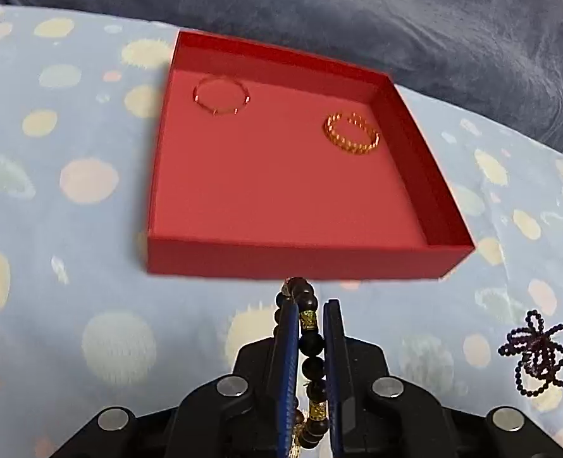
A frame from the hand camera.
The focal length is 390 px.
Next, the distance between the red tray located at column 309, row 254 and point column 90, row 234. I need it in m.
approximately 0.151 m
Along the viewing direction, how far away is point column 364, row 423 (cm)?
approximately 6.8 cm
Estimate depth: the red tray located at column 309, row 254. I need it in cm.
approximately 24.5 cm
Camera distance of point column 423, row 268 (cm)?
approximately 29.1 cm
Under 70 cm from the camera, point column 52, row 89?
yes
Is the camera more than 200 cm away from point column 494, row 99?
no
